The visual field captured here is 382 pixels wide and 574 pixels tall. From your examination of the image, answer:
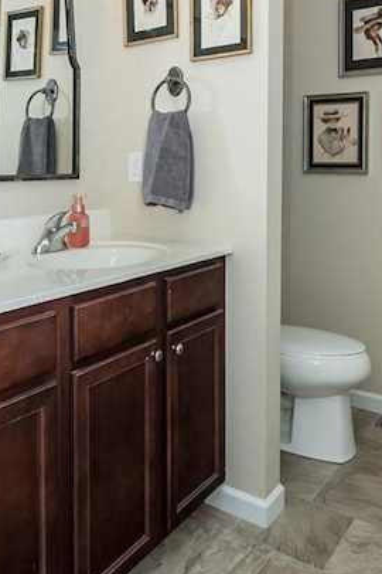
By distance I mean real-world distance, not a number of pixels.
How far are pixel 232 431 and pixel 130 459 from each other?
1.86 feet

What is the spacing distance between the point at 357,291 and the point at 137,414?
5.50 feet

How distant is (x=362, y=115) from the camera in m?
2.75

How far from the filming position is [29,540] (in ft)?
4.32

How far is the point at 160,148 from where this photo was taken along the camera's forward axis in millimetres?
1920

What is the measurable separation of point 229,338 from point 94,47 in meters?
1.21

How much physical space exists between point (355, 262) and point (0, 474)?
2152 millimetres

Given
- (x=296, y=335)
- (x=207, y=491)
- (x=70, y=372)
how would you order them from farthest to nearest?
(x=296, y=335), (x=207, y=491), (x=70, y=372)

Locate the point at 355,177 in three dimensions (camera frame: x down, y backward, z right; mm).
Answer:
(-564, -2840, 816)

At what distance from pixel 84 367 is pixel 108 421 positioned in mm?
189

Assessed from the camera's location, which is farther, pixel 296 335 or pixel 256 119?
pixel 296 335

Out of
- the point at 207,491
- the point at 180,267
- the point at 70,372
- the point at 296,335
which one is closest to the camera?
the point at 70,372

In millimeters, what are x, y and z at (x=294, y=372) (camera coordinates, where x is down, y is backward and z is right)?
(311, -2358, 400)

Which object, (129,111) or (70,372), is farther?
(129,111)

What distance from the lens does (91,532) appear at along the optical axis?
59.2 inches

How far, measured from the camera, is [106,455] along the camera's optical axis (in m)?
1.52

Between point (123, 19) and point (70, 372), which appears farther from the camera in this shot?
point (123, 19)

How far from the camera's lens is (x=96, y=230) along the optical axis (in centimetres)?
218

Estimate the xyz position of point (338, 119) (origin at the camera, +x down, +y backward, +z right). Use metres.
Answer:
(-0.86, -2.82, 0.74)

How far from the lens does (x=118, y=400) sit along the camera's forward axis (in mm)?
1535

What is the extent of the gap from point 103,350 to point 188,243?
2.16 feet

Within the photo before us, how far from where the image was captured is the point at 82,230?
189 cm

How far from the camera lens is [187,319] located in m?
1.77
